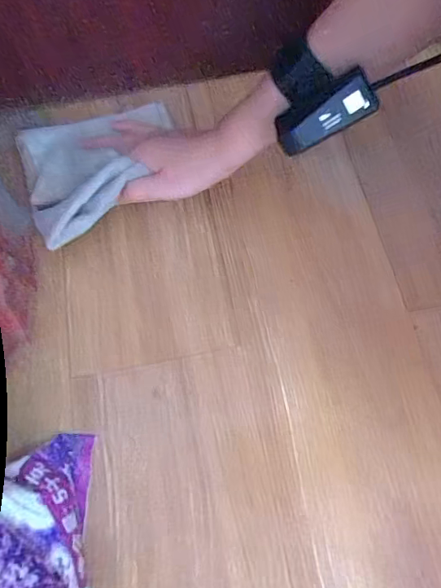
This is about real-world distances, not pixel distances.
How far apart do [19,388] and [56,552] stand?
136 millimetres

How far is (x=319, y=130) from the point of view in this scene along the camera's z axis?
1.062 ft

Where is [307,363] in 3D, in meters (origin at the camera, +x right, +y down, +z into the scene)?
(0.074, 0.059, 0.386)

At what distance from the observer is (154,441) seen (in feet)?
1.20

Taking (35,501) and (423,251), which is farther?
(423,251)

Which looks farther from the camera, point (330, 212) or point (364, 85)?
point (330, 212)

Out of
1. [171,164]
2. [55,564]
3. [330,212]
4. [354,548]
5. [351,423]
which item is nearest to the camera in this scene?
[55,564]

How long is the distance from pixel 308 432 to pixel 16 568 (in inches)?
8.72

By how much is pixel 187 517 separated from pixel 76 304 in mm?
202

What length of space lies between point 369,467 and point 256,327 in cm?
14.2

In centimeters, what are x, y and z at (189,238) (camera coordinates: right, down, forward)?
(-3.1, -5.4, 44.2)

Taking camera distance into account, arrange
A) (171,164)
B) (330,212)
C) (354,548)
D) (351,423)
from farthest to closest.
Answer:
(330,212) > (171,164) > (351,423) > (354,548)

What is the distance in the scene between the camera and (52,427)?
0.37 metres

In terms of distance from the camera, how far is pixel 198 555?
0.33 metres

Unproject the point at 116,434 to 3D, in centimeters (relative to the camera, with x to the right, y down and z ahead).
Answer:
(-8.5, 11.5, 37.1)

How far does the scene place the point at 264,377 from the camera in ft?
1.26

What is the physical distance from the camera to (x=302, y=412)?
372mm

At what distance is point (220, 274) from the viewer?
0.43 m

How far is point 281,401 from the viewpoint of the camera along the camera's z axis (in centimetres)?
37.7

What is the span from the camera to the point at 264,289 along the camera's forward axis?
417 millimetres

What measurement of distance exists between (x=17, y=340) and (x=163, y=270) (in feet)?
0.46

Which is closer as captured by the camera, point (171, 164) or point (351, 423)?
point (351, 423)

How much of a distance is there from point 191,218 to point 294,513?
0.28 metres
